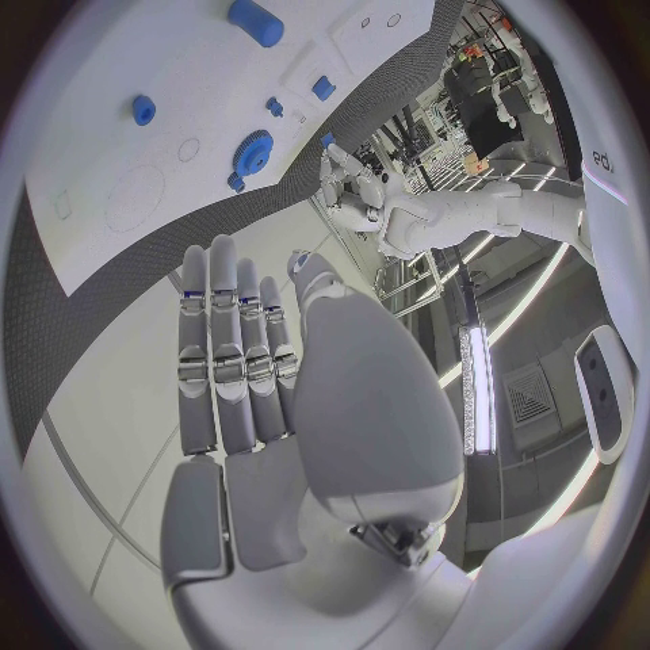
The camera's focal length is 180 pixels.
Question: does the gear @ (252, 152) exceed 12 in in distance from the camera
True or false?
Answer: False

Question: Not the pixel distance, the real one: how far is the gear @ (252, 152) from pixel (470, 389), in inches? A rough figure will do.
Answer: 29

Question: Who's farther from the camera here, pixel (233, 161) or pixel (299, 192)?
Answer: pixel (299, 192)

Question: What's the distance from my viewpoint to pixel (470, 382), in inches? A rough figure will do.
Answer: 19

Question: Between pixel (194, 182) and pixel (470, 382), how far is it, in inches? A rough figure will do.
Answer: 31

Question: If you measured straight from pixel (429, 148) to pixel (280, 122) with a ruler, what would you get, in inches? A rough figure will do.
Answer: 92

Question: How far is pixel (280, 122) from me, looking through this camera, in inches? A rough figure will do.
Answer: 8

